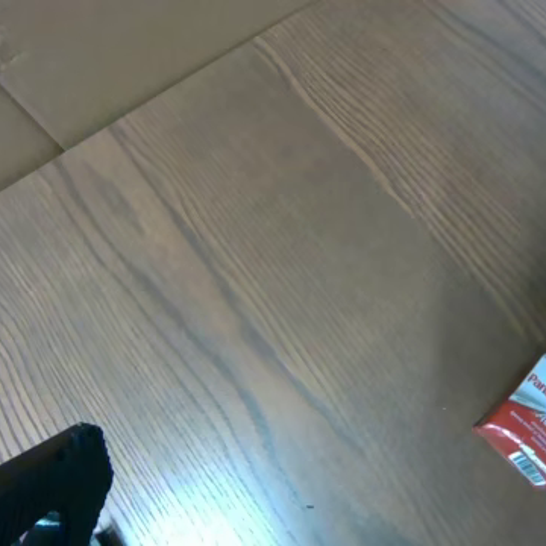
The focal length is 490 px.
The arm's lateral step to align the jaws with the red packet is 16.4 centimetres to the right.
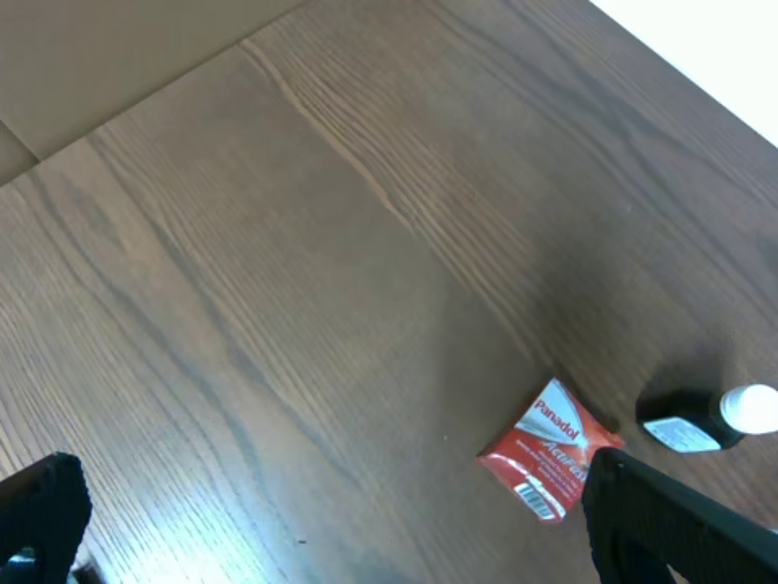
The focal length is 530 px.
The arm's lateral step to align the jaws with the red packet is 16.4 centimetres to the right.
